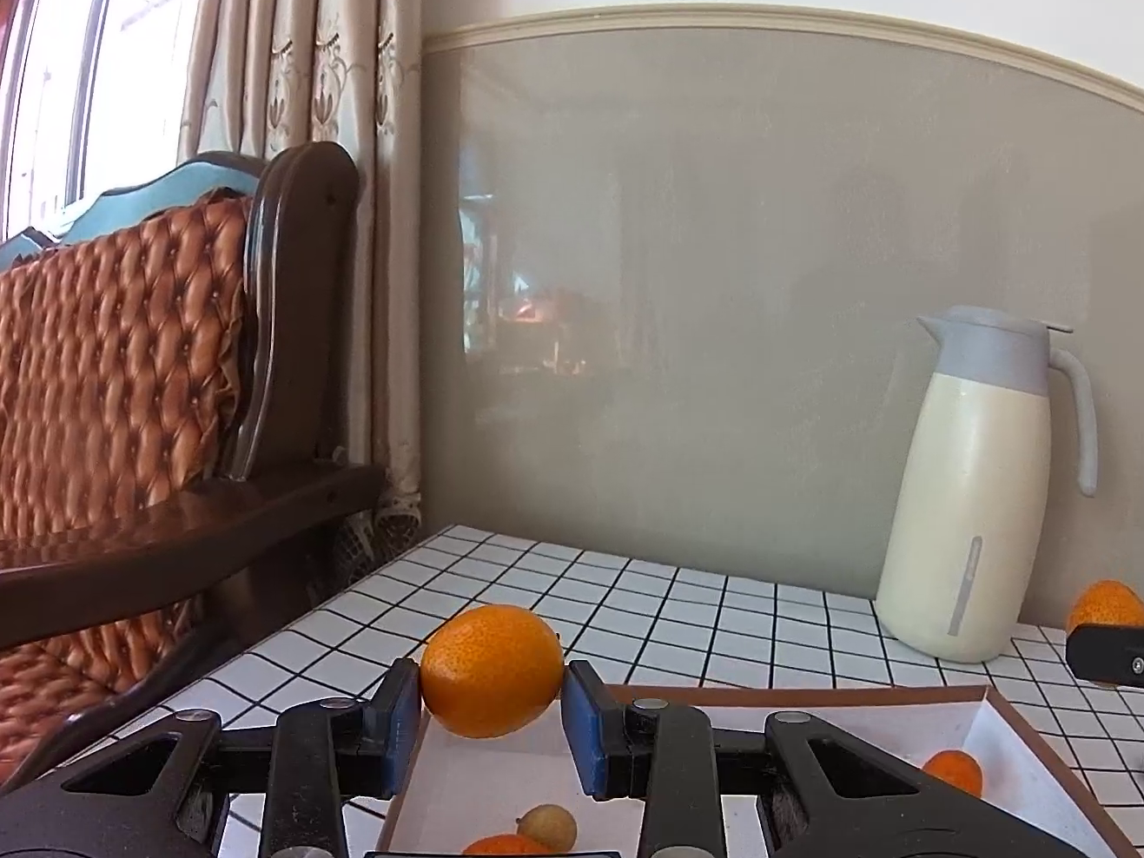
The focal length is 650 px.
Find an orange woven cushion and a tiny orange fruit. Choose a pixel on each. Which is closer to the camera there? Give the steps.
Orange woven cushion: at (8, 701), depth ≈ 54.0 cm
Tiny orange fruit: at (491, 665), depth ≈ 14.1 cm
Comparison: 14.1 < 54.0
Closer: tiny orange fruit
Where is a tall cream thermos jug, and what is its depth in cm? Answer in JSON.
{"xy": [968, 517], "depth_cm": 38.7}
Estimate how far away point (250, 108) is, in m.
0.607
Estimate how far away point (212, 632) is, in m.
0.558
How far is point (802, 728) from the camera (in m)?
0.090
